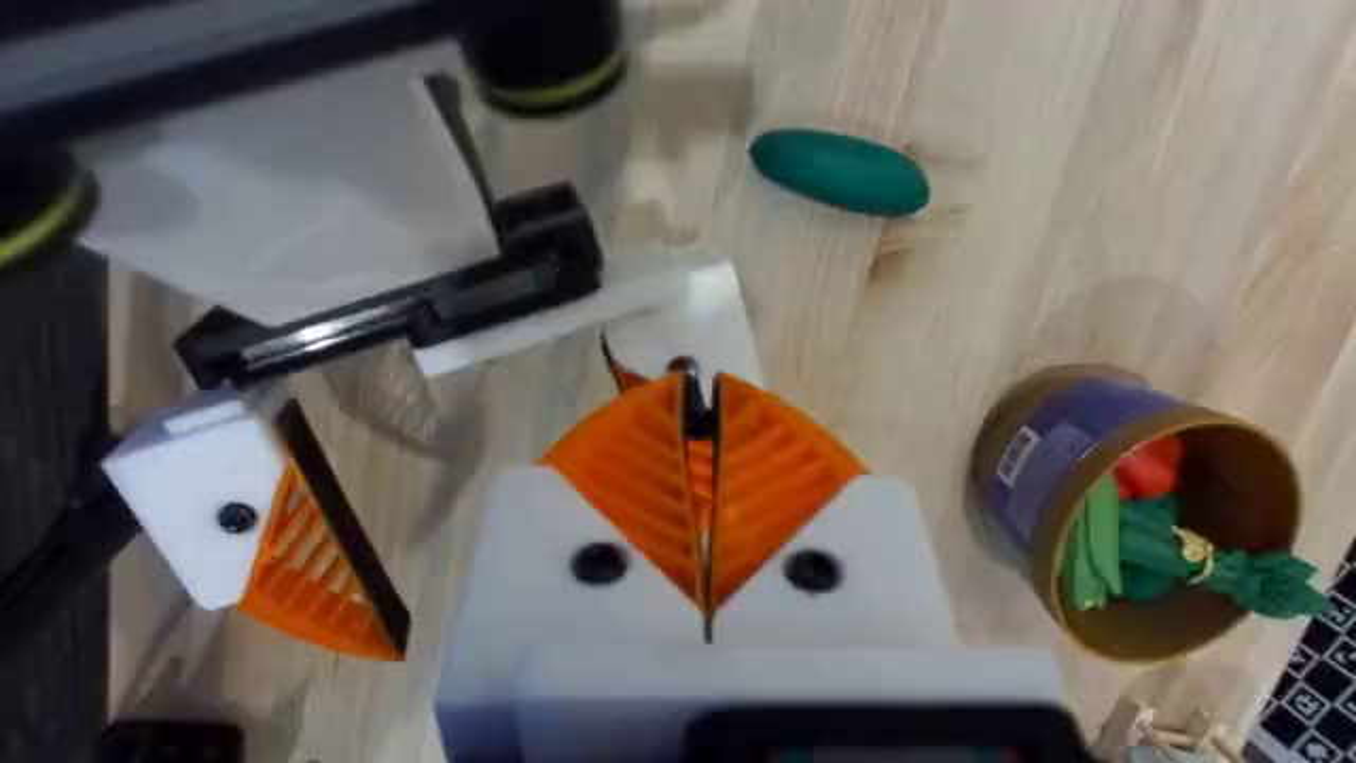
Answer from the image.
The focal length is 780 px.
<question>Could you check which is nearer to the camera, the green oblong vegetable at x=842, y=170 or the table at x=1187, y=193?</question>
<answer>That would be the green oblong vegetable.</answer>
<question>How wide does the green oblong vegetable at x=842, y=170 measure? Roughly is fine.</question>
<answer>Maybe 3 cm.</answer>
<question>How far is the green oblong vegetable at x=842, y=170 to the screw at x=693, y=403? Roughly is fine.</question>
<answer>~20 cm</answer>
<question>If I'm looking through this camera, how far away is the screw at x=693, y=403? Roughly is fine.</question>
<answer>21 cm from the camera.</answer>
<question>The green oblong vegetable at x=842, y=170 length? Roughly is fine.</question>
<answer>Around 9 cm long.</answer>
